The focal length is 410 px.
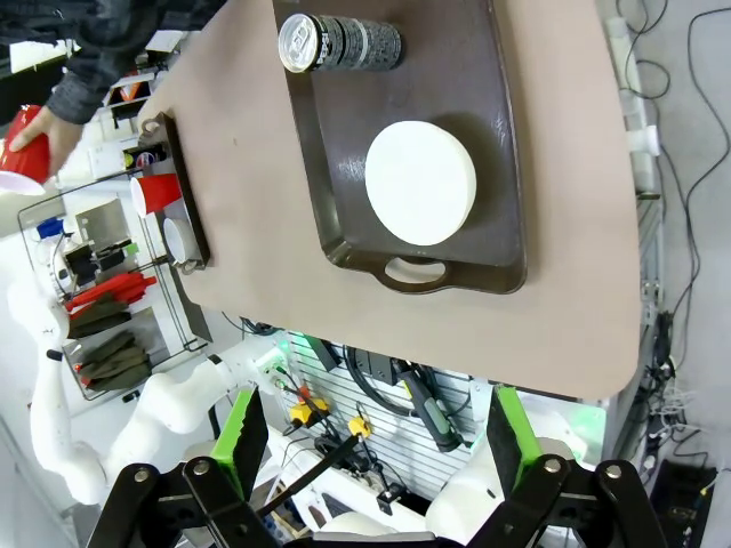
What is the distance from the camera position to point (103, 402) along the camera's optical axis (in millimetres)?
3914

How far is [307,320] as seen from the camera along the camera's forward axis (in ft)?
2.305

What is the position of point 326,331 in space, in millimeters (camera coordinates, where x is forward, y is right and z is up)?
(670, -73, -80)

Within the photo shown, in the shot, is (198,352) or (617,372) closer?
(617,372)

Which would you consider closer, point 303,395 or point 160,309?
point 303,395

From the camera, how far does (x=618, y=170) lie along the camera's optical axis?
10.76 inches

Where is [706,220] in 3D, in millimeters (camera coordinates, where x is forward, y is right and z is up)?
(884, 939, 173)

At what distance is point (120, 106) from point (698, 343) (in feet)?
14.702

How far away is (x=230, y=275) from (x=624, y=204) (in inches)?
30.96

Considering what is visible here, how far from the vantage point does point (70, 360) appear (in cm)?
363.7

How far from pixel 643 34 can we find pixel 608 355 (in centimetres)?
103.6

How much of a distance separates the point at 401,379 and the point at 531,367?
0.385 m

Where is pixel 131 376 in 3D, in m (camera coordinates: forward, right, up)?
(3.968, -2.631, -1.028)

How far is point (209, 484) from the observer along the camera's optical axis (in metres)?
0.087

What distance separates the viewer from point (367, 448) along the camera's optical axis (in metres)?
1.028

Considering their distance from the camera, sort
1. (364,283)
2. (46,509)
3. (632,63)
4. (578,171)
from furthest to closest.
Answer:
(46,509) → (632,63) → (364,283) → (578,171)

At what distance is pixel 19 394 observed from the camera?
10.818 ft

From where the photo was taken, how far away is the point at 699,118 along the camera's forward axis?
796 mm

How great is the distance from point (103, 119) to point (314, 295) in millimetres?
4411

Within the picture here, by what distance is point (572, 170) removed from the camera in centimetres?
30.2

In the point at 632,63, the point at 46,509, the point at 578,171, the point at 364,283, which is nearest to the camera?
the point at 578,171

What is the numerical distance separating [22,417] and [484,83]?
208.34 inches

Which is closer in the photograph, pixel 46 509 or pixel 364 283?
pixel 364 283
